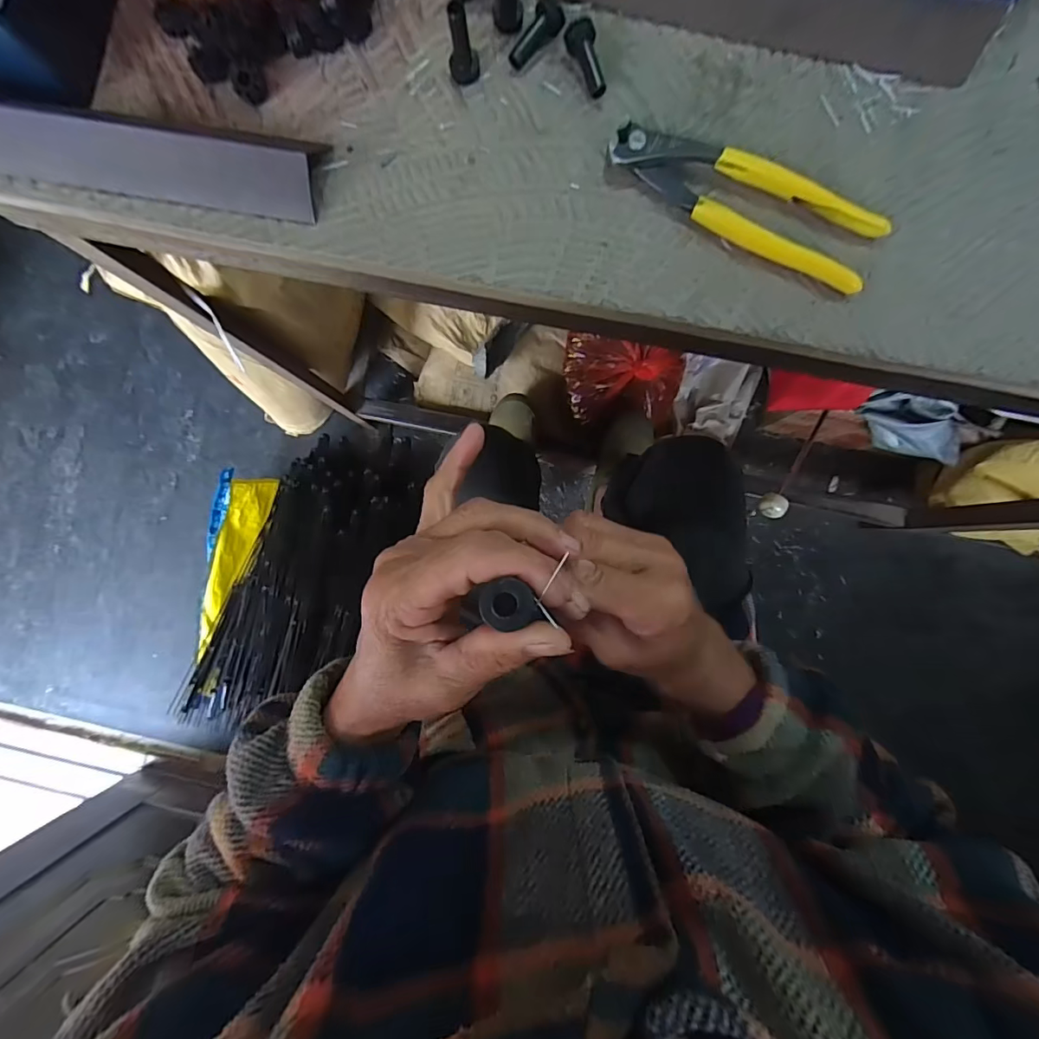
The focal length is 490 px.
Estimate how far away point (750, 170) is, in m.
0.279
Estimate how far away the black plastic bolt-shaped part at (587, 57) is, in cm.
28.9
